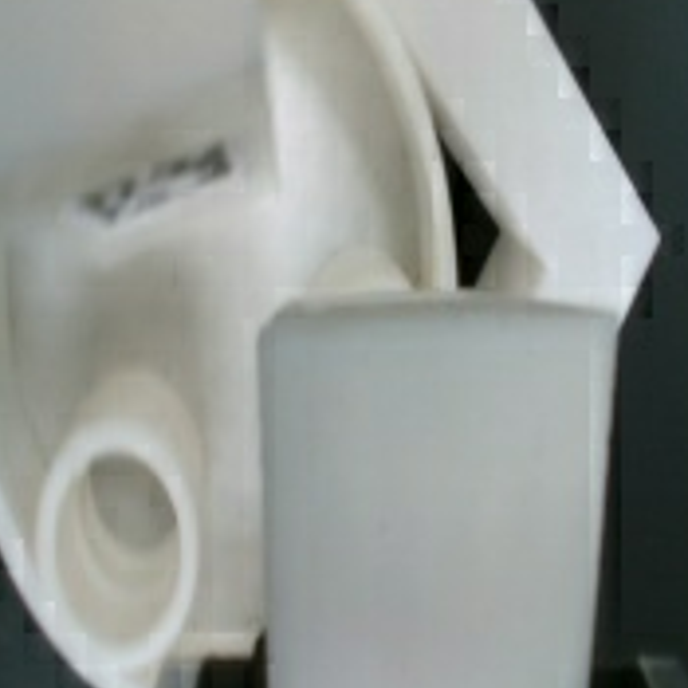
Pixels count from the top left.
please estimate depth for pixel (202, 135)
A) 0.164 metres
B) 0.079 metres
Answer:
B) 0.079 metres
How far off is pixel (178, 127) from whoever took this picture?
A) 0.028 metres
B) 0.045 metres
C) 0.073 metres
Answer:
C) 0.073 metres
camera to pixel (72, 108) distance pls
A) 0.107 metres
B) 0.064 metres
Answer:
B) 0.064 metres
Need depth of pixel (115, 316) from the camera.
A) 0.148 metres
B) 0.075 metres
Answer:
A) 0.148 metres
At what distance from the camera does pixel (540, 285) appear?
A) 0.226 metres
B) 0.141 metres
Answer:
B) 0.141 metres
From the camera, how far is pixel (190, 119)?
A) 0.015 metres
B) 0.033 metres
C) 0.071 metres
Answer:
C) 0.071 metres
